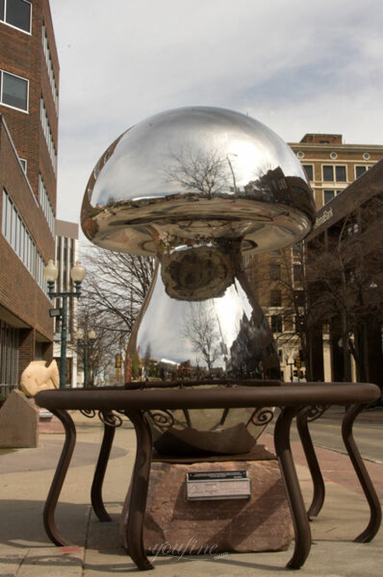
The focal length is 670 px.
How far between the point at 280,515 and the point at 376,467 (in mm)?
6375

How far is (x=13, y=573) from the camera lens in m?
3.51

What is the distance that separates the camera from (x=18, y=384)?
1121 inches

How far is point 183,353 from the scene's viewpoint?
392 centimetres

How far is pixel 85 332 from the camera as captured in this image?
114ft

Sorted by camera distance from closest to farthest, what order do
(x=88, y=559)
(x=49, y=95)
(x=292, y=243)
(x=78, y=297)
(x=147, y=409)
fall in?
1. (x=147, y=409)
2. (x=88, y=559)
3. (x=292, y=243)
4. (x=78, y=297)
5. (x=49, y=95)

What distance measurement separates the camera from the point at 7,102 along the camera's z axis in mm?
27875

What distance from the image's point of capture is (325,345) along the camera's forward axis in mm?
59562

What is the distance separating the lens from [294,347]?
55125mm

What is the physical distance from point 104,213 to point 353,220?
37354mm

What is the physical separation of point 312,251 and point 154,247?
3304 cm

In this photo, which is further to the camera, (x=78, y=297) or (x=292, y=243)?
(x=78, y=297)

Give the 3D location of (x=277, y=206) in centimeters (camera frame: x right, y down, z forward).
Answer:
(52, -49, 405)

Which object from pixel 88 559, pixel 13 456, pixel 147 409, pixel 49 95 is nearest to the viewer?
pixel 147 409

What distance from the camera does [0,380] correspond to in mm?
24609

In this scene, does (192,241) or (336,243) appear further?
(336,243)

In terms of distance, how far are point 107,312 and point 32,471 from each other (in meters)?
15.9

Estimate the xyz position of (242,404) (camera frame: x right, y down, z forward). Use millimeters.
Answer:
(246, 554, 3213)

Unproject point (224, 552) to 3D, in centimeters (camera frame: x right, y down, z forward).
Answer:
(19, 152, 386)

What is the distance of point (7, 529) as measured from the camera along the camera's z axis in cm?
472

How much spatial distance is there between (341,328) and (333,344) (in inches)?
610

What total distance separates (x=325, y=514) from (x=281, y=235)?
7.61ft

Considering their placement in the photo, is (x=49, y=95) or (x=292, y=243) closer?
(x=292, y=243)
